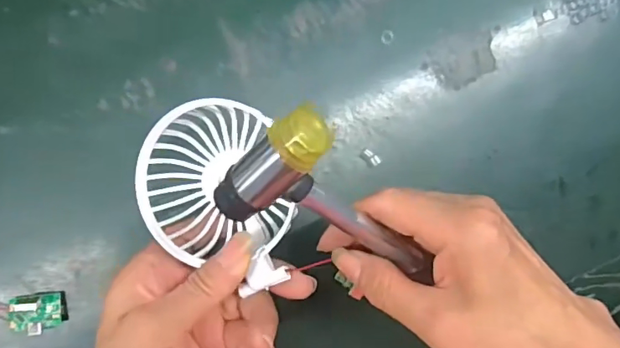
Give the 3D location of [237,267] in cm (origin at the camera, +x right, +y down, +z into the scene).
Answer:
(-3.7, 4.7, 25.9)

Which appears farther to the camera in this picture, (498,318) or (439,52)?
(439,52)

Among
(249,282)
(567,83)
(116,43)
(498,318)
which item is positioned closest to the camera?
(498,318)

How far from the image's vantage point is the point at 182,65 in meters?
0.335

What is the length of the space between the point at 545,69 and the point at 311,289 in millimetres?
235

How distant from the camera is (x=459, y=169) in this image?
358mm

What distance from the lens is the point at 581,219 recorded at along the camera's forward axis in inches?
14.27

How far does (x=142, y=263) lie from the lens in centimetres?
26.9

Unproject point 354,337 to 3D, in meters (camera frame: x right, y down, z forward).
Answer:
(0.029, 0.107, 0.333)

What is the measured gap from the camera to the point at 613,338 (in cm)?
23.6

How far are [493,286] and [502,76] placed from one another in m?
0.194

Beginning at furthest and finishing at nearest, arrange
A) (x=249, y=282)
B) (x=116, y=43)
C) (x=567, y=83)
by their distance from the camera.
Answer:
(x=567, y=83), (x=116, y=43), (x=249, y=282)

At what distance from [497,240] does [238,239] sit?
127 mm

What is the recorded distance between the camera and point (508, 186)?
1.173 ft

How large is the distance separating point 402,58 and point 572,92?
0.129 metres

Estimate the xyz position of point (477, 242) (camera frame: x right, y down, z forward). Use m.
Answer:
(0.071, 0.029, 0.217)

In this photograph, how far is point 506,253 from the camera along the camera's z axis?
219mm

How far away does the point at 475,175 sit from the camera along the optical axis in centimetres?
35.7

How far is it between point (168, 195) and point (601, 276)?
0.302m

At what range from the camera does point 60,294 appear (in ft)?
1.050

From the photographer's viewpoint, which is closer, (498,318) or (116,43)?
(498,318)

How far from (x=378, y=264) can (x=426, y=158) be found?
0.428ft

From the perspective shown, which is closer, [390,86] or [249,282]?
[249,282]
